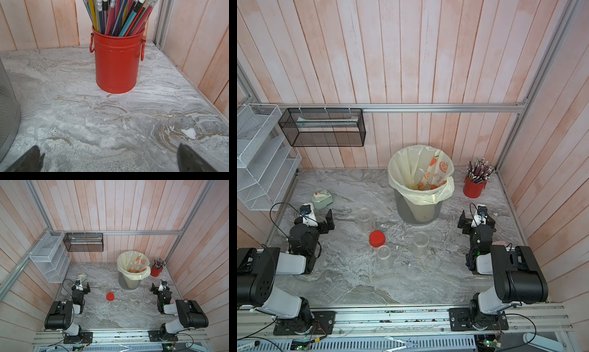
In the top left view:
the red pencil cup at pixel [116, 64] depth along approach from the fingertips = 0.173 meters
